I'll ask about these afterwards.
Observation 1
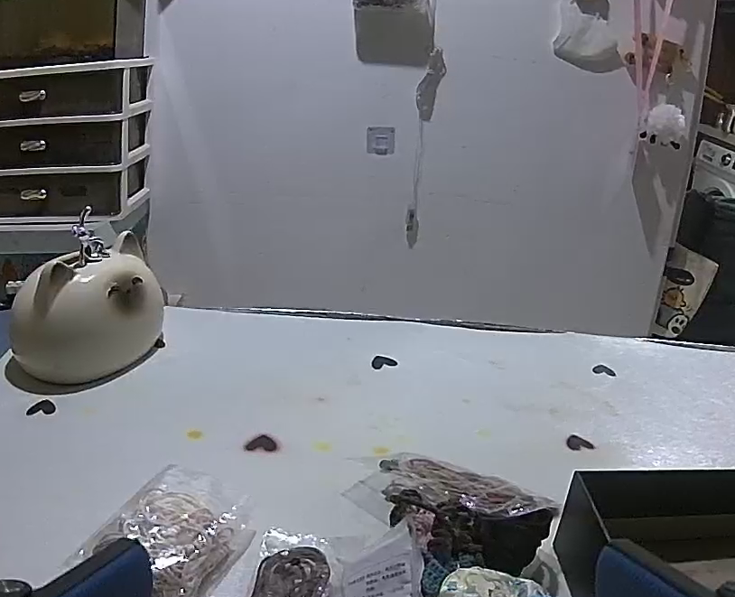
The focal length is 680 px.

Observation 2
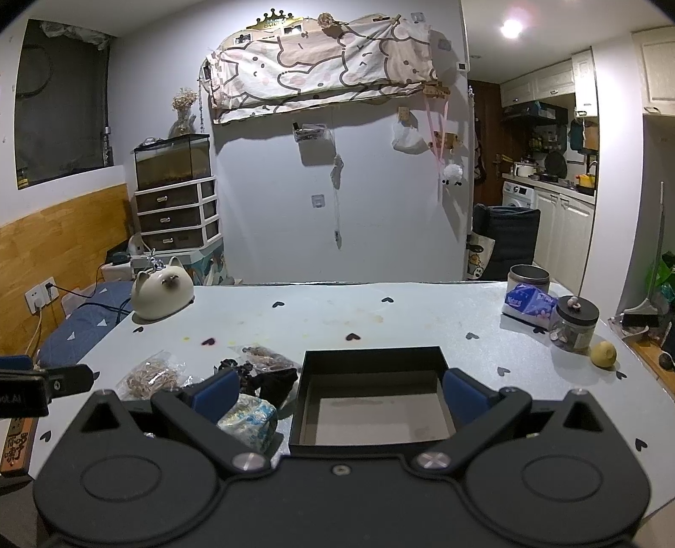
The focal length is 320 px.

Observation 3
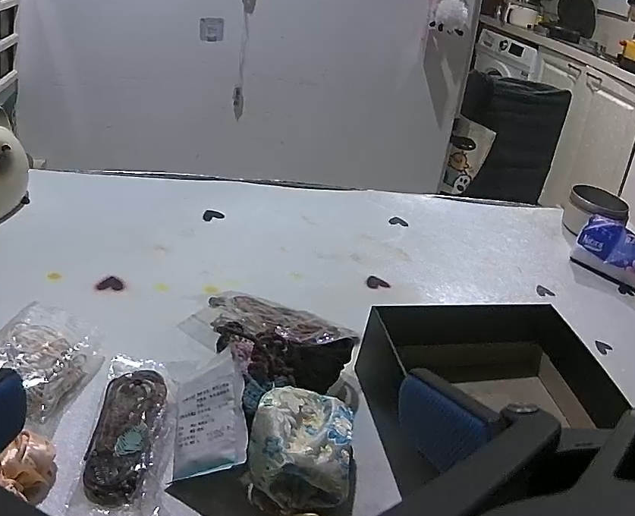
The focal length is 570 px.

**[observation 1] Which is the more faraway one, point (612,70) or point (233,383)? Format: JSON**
{"result": "point (612,70)"}

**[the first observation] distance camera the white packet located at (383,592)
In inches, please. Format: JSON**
{"result_in": 14.2}

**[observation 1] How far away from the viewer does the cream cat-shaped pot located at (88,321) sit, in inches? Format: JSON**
{"result_in": 24.1}

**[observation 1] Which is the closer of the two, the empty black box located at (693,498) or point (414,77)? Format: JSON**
{"result": "empty black box located at (693,498)"}

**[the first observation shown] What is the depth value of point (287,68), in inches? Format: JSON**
{"result_in": 50.7}

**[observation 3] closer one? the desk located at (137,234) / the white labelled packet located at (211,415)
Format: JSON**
{"result": "white labelled packet"}

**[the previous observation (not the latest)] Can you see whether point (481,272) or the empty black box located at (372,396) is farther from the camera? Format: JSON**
{"result": "point (481,272)"}

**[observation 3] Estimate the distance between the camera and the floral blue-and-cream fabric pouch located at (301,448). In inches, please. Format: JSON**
{"result_in": 13.9}

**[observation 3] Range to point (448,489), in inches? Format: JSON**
{"result_in": 3.0}

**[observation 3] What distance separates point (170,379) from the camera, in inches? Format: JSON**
{"result_in": 17.8}

